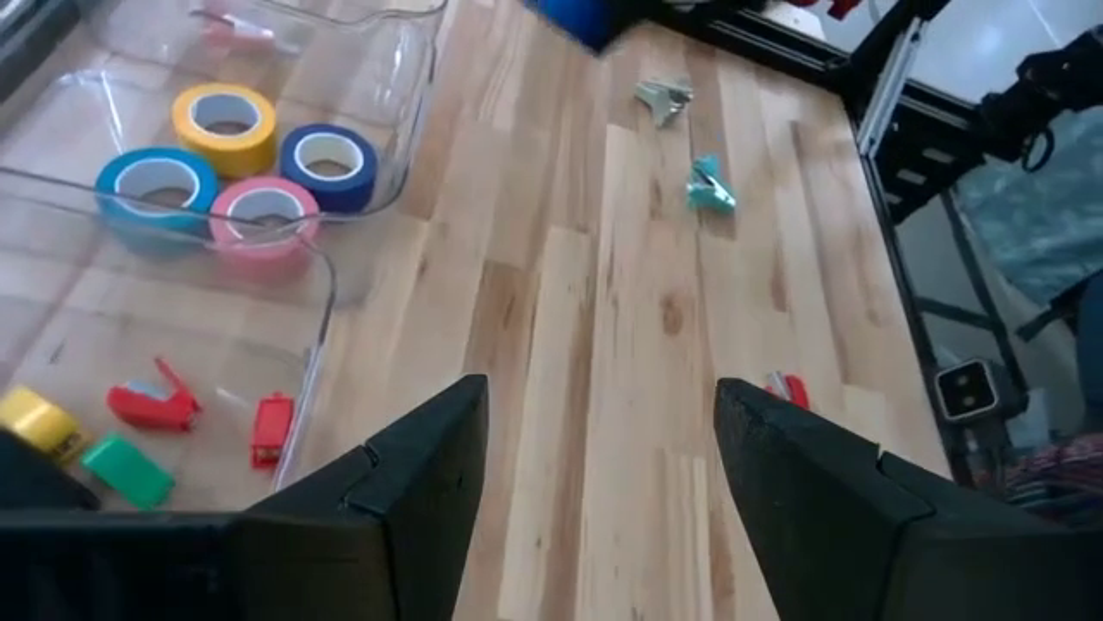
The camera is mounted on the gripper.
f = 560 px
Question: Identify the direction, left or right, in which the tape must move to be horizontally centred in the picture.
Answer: Right

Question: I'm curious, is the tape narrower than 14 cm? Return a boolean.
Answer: True

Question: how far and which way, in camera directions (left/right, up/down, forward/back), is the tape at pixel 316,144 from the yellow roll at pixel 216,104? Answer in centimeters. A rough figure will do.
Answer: Right 7 cm, down 3 cm, forward 1 cm

